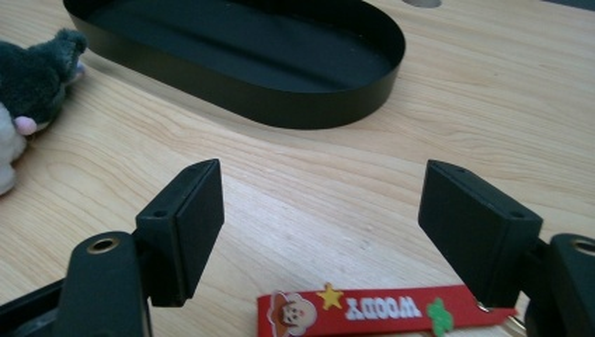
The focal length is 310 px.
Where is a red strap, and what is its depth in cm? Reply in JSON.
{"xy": [327, 312], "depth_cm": 11.5}
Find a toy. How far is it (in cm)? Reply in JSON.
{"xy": [39, 68], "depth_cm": 18.2}
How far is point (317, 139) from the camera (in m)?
0.197
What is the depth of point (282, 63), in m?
0.249
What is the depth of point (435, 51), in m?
0.281
